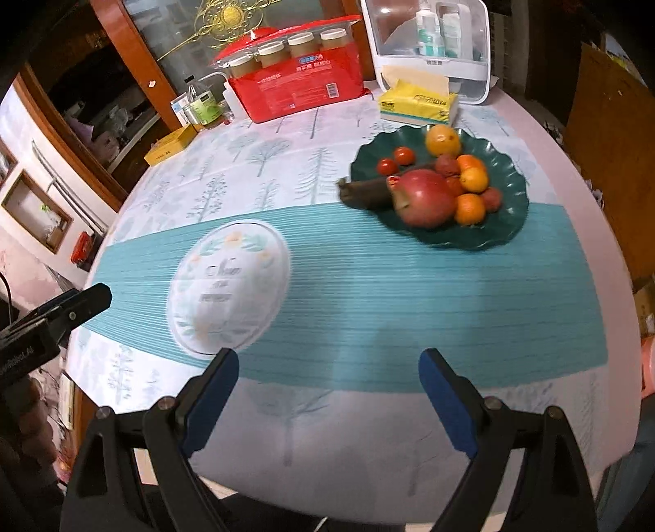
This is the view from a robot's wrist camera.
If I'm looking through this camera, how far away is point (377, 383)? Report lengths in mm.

213 mm

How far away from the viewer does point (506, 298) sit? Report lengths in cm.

21.3 cm

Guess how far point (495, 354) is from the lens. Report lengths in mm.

193 mm

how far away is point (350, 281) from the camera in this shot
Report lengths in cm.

26.6 cm

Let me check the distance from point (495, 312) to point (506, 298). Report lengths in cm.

2.1 cm

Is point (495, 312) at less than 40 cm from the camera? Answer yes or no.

yes

